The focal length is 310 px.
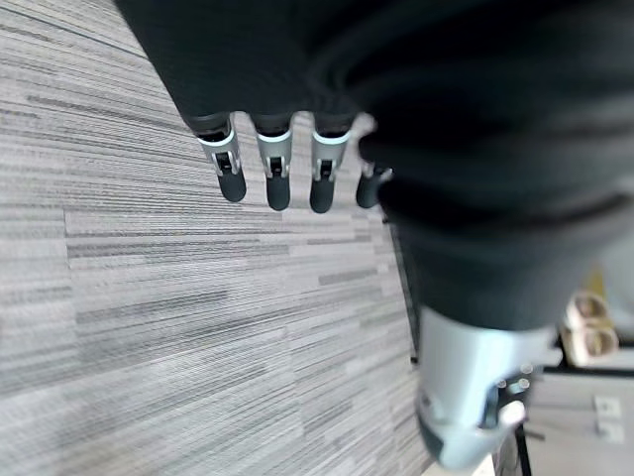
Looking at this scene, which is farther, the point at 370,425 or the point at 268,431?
the point at 370,425

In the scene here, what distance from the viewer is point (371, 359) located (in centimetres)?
101.8

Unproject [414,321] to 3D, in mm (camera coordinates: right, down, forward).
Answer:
(359, 259, 1234)

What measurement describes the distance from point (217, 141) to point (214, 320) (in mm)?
617

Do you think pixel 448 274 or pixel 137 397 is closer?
pixel 448 274

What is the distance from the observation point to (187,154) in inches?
27.39

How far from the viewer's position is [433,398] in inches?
3.83

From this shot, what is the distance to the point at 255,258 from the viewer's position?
773 millimetres

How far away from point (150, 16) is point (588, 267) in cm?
10.6

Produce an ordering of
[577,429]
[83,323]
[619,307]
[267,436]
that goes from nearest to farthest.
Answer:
[83,323] < [267,436] < [619,307] < [577,429]

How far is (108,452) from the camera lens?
1.677 feet

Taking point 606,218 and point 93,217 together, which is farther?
point 93,217

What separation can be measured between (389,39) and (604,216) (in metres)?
0.054

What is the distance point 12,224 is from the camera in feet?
1.570

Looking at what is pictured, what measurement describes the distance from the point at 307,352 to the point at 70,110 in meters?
0.723

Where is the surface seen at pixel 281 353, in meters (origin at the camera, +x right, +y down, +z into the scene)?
(-0.106, 0.244, 0.780)

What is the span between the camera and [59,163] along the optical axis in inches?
21.02

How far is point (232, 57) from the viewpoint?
6.7cm

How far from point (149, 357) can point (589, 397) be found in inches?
74.43

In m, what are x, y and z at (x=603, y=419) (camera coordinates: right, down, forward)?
(1.312, 0.766, 1.440)

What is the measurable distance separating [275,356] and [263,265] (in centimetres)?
22.9

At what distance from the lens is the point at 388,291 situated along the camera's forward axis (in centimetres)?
114.8

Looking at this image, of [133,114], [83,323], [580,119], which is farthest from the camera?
[133,114]
